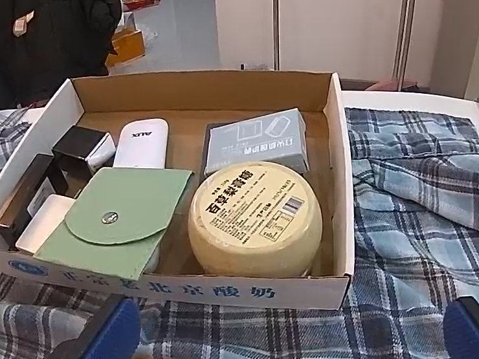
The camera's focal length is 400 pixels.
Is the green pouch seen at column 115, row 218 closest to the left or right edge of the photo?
left
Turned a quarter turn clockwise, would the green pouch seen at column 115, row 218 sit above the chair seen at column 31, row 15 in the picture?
no
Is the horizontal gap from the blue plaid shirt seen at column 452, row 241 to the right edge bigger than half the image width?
no
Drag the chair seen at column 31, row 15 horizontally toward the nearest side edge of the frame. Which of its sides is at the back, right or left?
right
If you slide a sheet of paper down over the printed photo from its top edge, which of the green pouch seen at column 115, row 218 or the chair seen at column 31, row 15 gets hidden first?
the chair
